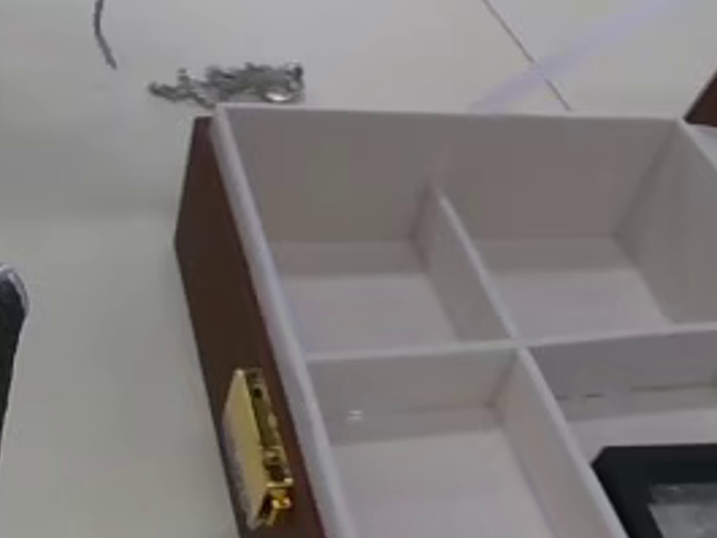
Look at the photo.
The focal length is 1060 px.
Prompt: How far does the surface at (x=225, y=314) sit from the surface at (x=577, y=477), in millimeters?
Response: 101 mm

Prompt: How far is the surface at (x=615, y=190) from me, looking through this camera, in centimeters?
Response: 37.4 cm

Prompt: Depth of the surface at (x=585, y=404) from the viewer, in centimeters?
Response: 32.5 cm

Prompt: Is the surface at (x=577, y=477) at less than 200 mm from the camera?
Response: no

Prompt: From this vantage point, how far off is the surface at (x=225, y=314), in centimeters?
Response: 28.5 cm

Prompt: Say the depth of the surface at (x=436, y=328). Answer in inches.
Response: 13.2 in

